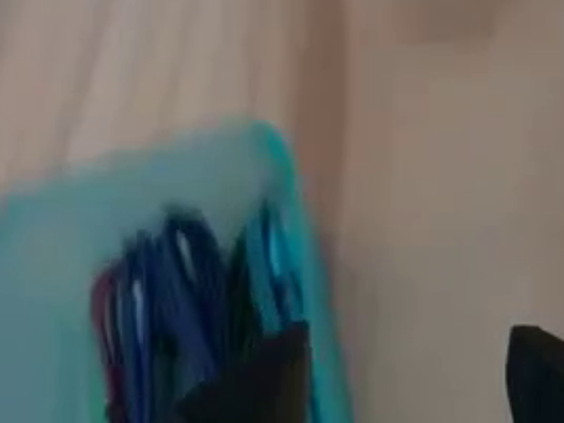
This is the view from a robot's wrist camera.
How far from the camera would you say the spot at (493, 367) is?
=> 23.5cm
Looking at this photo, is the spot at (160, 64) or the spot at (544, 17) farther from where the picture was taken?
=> the spot at (160, 64)
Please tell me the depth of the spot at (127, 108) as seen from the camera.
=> 33.9cm
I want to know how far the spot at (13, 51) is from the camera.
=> 38.0cm
